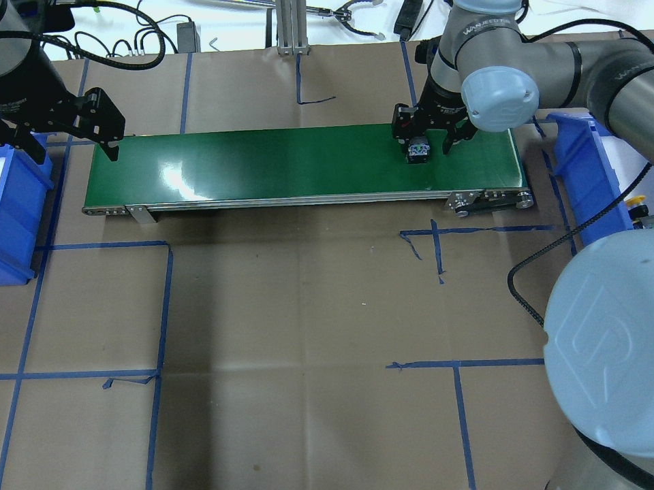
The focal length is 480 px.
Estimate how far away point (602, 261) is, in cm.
26.0
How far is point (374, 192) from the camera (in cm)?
84.0
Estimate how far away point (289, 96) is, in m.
1.027
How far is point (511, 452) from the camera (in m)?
0.720
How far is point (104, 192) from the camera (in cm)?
86.7
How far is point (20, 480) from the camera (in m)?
0.740
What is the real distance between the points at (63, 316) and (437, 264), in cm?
67.3
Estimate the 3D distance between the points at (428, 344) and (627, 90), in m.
0.465
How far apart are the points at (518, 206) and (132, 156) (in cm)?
71.7
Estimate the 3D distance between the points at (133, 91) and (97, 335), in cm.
54.6
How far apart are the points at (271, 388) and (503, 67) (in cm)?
56.4
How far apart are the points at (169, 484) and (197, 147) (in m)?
0.577
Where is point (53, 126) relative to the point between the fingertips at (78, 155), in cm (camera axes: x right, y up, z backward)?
1.1, 1.5, 8.3
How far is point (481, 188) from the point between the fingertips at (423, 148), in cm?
12.4
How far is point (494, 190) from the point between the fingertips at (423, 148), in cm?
14.3
